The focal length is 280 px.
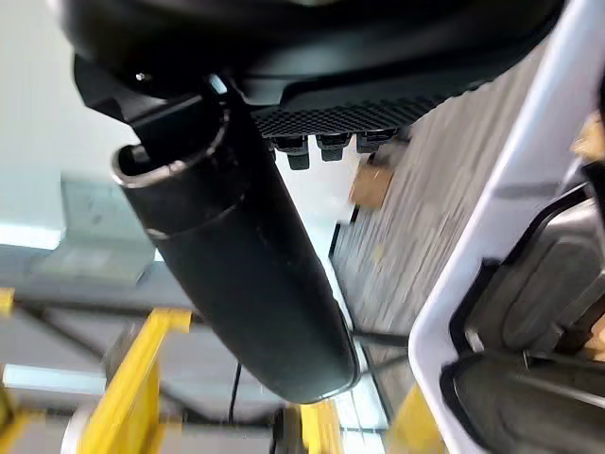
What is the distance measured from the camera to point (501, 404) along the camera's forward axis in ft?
1.070

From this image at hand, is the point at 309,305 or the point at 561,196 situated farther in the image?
the point at 561,196

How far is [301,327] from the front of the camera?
7.1 cm

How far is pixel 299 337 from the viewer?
7.3cm

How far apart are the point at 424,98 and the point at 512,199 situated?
0.391 metres

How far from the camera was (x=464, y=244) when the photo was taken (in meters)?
0.408

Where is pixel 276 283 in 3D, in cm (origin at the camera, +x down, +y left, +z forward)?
(1.1, 0.6, 6.3)

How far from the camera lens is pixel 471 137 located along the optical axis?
1069mm

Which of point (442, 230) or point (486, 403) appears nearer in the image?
point (486, 403)

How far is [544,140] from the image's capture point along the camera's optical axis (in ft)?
1.093

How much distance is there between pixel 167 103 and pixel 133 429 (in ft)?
2.465

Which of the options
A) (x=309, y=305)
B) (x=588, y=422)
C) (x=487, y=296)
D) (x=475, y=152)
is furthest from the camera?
(x=475, y=152)

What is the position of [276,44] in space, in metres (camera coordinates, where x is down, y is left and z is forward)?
(-0.031, 0.004, 0.047)

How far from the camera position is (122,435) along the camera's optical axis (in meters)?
0.525

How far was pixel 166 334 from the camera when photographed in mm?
715

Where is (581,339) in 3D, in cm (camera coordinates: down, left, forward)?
(11.3, -29.7, 29.6)

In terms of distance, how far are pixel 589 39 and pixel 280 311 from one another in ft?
1.407

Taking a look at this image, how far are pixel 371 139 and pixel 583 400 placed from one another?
32.5 cm

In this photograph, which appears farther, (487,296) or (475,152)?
(475,152)

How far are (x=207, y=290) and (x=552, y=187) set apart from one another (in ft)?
1.446

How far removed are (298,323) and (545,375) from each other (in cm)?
34.9

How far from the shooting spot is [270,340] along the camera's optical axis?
0.071 metres

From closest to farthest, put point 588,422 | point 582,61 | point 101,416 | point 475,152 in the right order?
point 588,422, point 582,61, point 101,416, point 475,152
